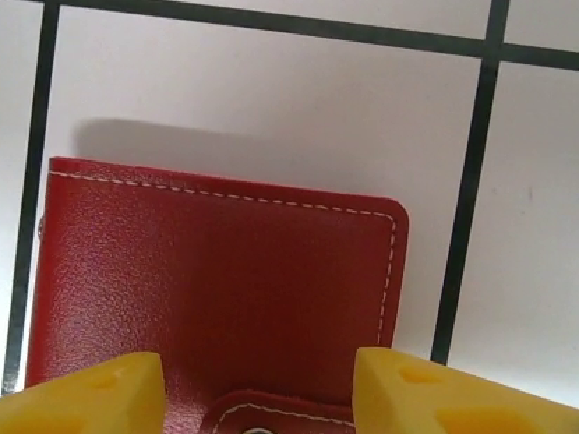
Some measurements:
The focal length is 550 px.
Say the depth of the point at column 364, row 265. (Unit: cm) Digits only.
11.4
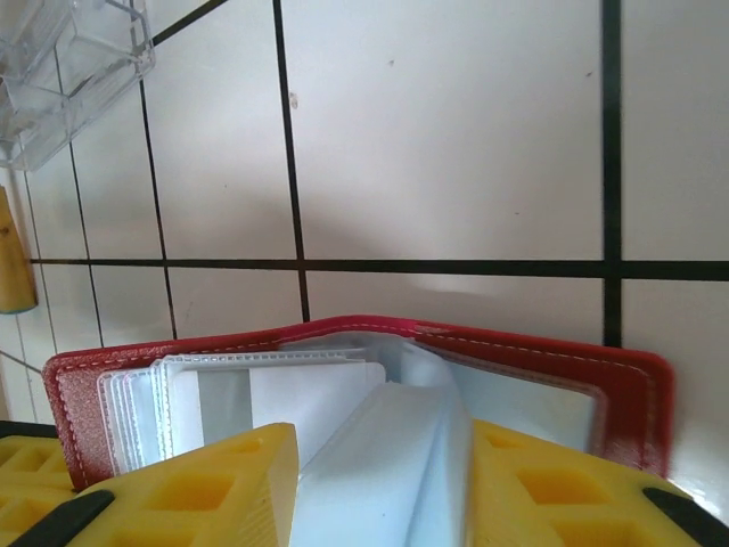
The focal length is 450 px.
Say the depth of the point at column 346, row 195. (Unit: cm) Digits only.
14.3
